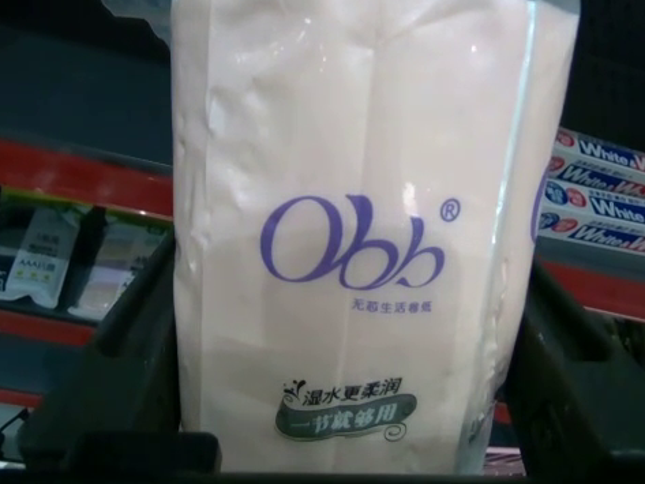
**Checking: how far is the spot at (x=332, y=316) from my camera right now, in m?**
About 0.082 m.

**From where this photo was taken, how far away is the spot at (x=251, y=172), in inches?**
About 2.9 in.

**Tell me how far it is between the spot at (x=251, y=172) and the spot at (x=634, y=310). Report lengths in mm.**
About 516 mm.

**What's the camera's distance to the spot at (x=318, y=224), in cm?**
About 7.6 cm.

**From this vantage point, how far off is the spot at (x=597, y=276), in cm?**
About 44.3 cm.

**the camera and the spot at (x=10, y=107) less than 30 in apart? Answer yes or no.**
Yes.

